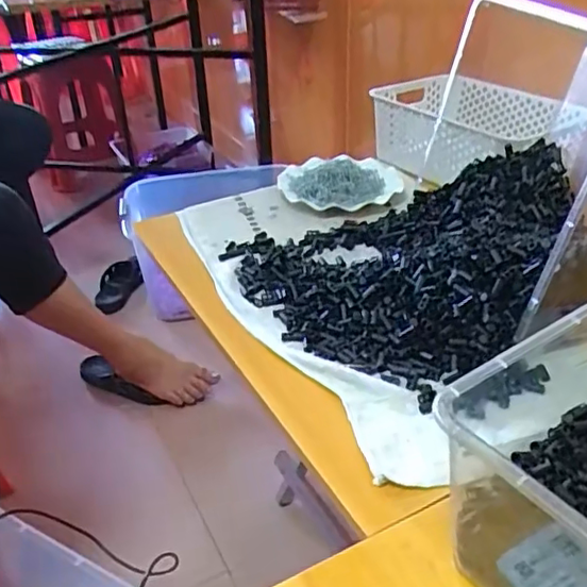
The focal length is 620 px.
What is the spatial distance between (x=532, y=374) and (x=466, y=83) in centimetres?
63.8

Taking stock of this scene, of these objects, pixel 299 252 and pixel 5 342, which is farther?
pixel 5 342

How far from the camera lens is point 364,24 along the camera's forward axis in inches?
81.08

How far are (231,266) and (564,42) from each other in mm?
681

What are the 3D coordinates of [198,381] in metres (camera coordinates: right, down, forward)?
(-0.193, 0.178, 1.250)

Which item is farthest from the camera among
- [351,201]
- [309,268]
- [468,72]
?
[468,72]

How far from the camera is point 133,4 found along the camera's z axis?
5.965ft

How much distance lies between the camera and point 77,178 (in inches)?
73.33

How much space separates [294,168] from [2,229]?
0.515 m

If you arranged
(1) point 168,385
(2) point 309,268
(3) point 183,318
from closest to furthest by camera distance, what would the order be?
(2) point 309,268
(1) point 168,385
(3) point 183,318

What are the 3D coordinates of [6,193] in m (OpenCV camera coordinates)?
(-0.477, -0.167, 1.024)

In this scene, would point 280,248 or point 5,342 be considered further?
point 5,342

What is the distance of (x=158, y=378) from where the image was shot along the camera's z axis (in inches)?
48.59

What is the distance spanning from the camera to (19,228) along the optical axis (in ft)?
3.452

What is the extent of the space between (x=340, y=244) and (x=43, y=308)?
0.612 m

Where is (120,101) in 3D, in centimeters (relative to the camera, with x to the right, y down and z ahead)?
(-58.1, -64.5, 206.8)

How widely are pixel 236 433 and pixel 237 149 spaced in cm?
127.0

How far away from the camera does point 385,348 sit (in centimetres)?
61.2

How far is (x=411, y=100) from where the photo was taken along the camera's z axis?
1.030 meters

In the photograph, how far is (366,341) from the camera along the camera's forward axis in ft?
2.030

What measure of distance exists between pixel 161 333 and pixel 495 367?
46.50 inches

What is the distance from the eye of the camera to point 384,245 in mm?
779

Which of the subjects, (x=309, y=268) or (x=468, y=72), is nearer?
(x=309, y=268)
